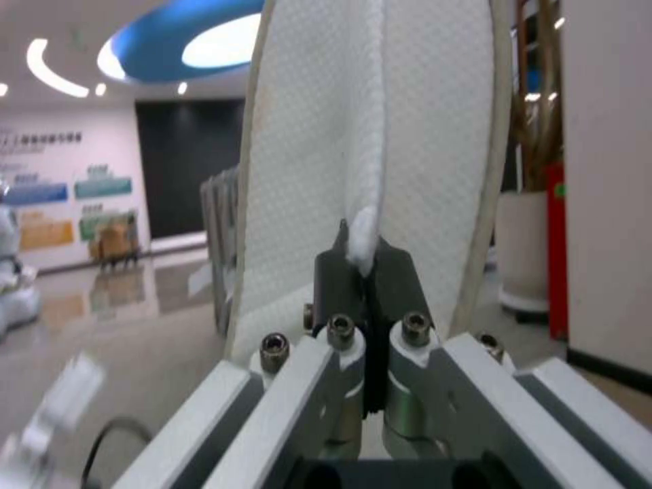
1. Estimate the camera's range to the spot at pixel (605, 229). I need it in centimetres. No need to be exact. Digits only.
104
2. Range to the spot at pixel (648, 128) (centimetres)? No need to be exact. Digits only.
91
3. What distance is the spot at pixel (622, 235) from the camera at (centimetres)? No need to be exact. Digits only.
100
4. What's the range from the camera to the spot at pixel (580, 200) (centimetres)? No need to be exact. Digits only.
110
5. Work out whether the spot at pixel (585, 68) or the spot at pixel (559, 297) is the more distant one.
spot at pixel (559, 297)
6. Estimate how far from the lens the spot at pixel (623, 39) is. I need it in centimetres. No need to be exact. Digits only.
94
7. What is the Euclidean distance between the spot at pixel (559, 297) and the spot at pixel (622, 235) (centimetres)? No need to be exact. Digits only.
40
